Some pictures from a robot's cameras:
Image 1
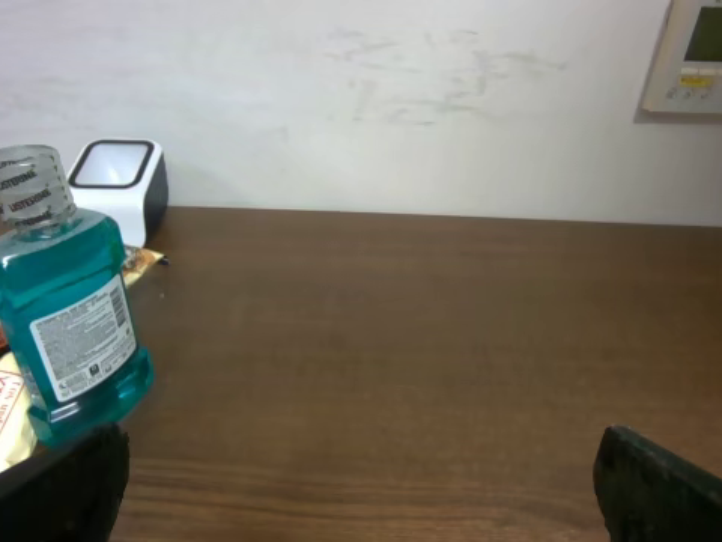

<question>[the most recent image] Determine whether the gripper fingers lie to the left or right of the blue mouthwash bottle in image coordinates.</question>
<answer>right</answer>
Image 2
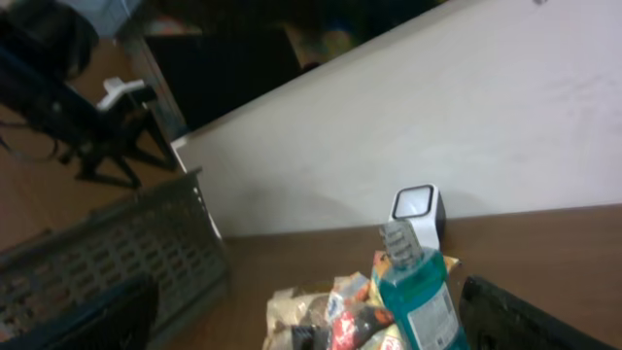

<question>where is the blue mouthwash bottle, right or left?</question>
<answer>right</answer>
